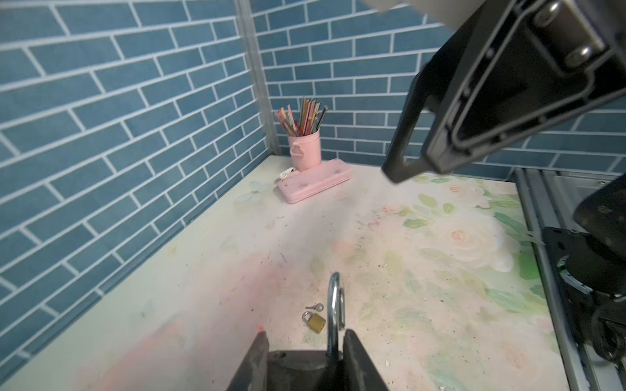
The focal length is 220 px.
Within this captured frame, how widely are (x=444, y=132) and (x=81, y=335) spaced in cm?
59.3

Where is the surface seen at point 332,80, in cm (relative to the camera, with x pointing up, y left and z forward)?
(35.6, -8.0, 62.8)

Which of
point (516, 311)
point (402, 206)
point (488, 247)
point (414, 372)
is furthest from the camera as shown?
point (402, 206)

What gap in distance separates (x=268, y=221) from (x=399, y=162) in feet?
1.384

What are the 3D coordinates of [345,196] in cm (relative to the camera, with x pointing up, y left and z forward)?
(4.0, -10.5, 56.4)

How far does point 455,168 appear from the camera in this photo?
0.340 feet

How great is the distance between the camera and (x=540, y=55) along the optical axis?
0.313 feet

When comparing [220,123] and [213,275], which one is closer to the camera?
[213,275]

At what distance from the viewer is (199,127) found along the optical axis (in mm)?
587

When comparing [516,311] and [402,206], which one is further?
[402,206]

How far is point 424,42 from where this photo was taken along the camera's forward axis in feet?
1.609

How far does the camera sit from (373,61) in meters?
0.556

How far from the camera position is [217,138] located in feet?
2.116

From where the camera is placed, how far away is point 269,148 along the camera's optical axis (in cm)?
85.3

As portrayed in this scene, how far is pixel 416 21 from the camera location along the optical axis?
0.477m

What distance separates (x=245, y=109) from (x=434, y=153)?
72.0 centimetres

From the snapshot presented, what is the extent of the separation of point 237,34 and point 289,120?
298mm

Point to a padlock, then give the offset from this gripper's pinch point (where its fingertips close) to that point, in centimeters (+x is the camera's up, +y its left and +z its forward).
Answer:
[333, 305], offset (1.2, -1.4, 0.6)
